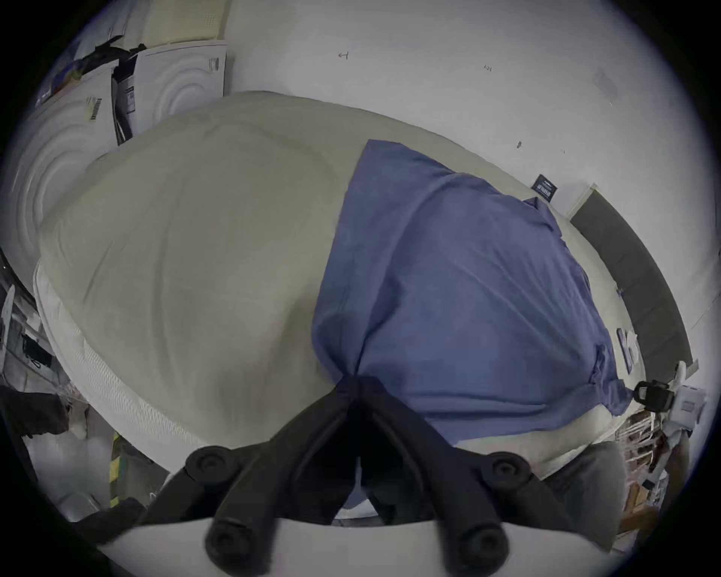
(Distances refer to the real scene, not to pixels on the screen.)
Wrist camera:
what is distance between the spot at pixel [320, 173] and the spot at pixel [217, 131]
Reply in plain English. The direct distance between the spot at pixel [320, 173] and the spot at pixel [217, 131] works out to 11.8 in.
what is distance between the spot at pixel [281, 186] and the spot at pixel [335, 230]
Reply in plain English. The direct distance between the spot at pixel [281, 186] and the spot at pixel [335, 230] works out to 3.7 in.
what is distance between the spot at pixel [290, 150] and the spot at pixel [190, 185]
Reply in plain English. The direct distance between the spot at pixel [290, 150] and the spot at pixel [190, 185] works out to 6.3 in.
Can you tell how far the spot at pixel [264, 166] is from the camera? Reply in plain English. In camera coordinates, the spot at pixel [264, 166] has a depth of 9.3 in.
Can you tell how far the spot at pixel [190, 185] is from the camera? Reply in plain English. The distance between the lens and the spot at pixel [190, 185] is 7.5 in.
